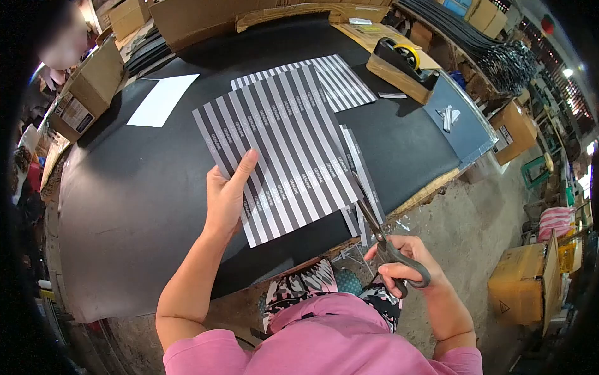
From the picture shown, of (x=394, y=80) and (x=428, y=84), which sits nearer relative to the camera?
(x=428, y=84)

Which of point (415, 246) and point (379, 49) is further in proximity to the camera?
point (379, 49)

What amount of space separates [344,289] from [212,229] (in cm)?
47.3

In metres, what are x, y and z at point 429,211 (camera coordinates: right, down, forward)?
(0.875, 0.166, 1.090)

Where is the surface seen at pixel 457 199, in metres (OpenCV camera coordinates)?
(1.206, 0.096, 1.121)

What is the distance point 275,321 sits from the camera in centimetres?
38.8

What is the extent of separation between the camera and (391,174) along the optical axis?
1.150 feet

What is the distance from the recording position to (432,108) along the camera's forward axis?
41.7 cm

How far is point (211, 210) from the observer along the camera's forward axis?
235 mm

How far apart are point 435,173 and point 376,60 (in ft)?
1.107

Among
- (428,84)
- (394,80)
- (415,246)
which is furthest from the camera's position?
(394,80)

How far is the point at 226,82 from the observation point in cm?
42.6

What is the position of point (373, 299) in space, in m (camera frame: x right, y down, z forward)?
(0.213, 0.330, 0.468)

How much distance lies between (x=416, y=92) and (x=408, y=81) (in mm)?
38

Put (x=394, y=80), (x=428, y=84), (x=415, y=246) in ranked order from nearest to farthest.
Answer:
1. (x=415, y=246)
2. (x=428, y=84)
3. (x=394, y=80)

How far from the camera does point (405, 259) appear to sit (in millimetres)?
206

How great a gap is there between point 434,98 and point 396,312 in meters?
0.670

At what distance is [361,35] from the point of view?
549mm

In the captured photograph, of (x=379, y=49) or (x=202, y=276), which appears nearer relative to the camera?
(x=202, y=276)

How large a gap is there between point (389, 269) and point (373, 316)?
252 mm

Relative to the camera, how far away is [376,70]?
438 millimetres

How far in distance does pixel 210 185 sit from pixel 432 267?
322mm

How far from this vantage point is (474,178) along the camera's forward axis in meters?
1.096
